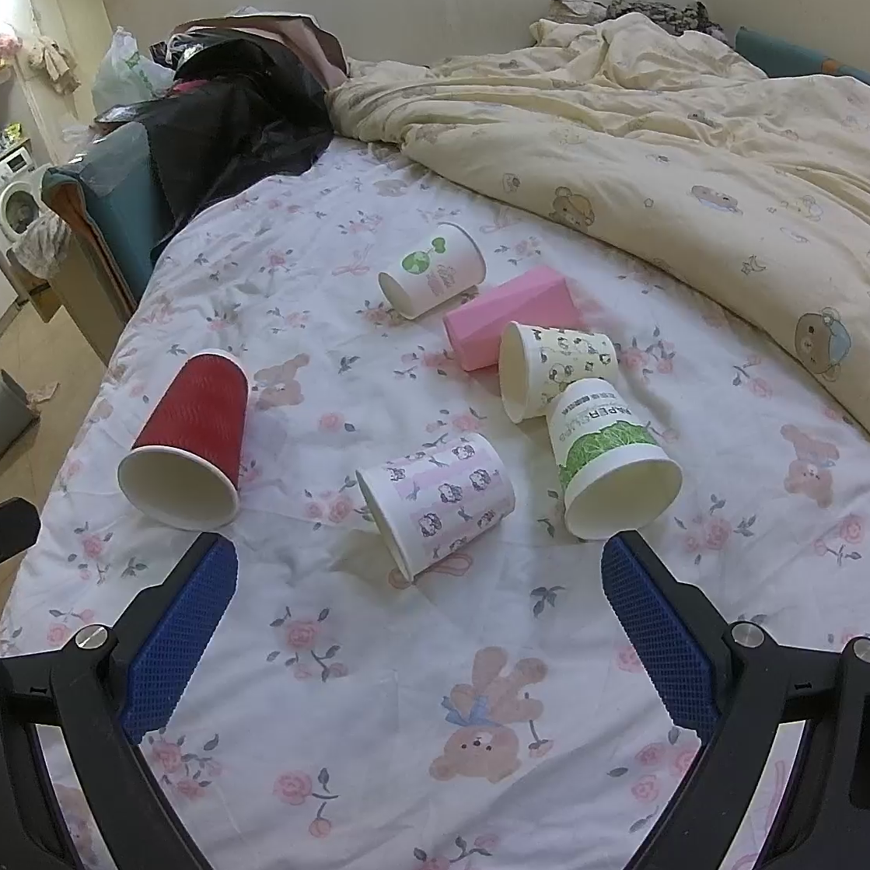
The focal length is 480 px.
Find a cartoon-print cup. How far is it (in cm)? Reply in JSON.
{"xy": [431, 499], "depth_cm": 23.6}
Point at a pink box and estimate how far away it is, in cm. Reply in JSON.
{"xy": [535, 299], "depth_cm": 34.5}
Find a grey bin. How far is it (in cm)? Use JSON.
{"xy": [8, 418], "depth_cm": 110.7}
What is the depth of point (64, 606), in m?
0.257
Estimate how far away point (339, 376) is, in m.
0.393
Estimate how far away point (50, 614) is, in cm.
24.9
